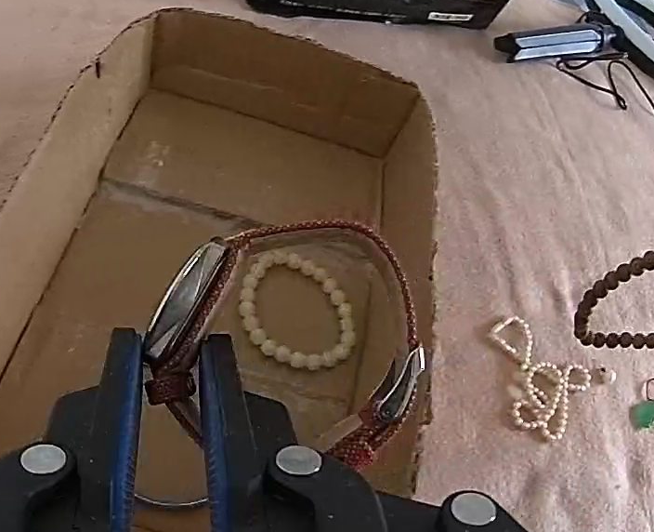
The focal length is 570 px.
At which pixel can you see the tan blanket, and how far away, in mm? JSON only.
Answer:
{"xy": [583, 193], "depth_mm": 410}

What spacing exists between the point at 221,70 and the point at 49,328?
0.585ft

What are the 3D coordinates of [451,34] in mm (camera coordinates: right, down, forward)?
(119, -196, 473)

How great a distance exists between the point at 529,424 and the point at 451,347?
0.206ft

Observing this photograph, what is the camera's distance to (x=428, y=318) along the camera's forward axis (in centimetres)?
23.5

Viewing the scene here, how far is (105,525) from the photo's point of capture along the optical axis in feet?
0.22

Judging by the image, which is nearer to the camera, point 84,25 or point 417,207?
point 417,207

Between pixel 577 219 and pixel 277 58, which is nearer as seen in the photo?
pixel 277 58

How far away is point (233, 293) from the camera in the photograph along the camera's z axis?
0.27 m

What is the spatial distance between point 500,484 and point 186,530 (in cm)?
15.8

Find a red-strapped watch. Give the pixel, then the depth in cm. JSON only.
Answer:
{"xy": [188, 300], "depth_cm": 11.5}

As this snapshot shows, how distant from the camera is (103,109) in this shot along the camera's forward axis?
27.0cm

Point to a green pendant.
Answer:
(653,412)

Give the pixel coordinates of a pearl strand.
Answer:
(542, 375)

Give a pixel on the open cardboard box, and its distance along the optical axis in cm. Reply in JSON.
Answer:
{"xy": [16, 212], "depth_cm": 20.4}

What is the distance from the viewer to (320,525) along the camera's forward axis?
2.72 inches

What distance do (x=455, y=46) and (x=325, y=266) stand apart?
0.27m

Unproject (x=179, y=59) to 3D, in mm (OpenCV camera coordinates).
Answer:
(-83, -121, 314)

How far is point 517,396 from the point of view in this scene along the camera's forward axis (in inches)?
11.86

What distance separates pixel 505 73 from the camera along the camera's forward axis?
0.47m

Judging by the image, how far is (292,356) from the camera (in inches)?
10.38

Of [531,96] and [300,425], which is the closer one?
[300,425]

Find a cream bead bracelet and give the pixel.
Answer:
(294, 305)
